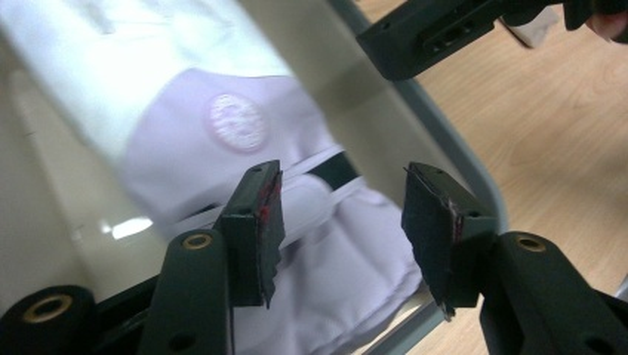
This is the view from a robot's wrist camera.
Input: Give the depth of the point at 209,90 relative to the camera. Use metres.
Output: 0.145 metres.
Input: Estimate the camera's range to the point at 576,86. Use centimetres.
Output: 34.8 centimetres.
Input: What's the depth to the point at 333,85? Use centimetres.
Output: 22.1 centimetres.
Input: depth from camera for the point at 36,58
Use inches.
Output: 5.3 inches.
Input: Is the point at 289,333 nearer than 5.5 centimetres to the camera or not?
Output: Nope.
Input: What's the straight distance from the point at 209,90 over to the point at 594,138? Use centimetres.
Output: 37.4 centimetres.
